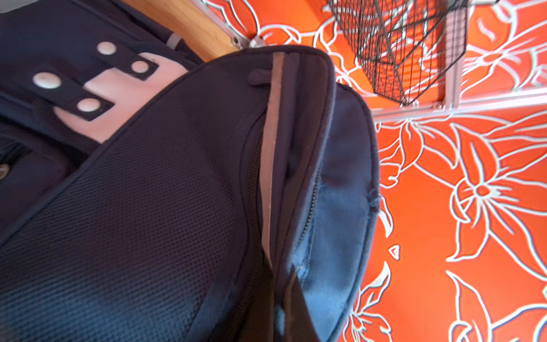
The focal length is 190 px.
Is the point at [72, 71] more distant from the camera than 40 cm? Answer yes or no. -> No
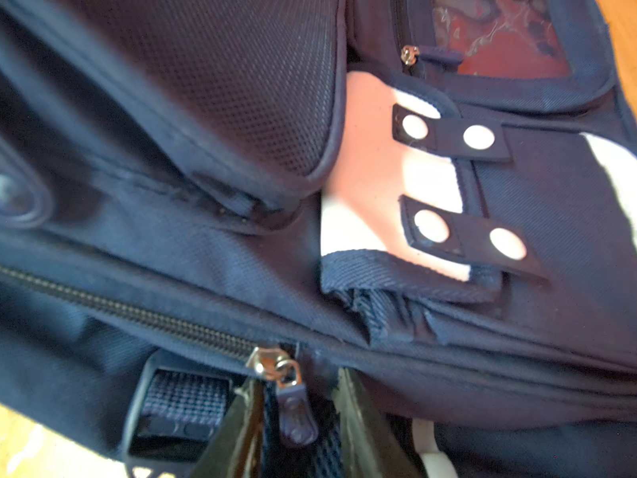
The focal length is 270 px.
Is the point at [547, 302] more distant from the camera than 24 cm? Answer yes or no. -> No
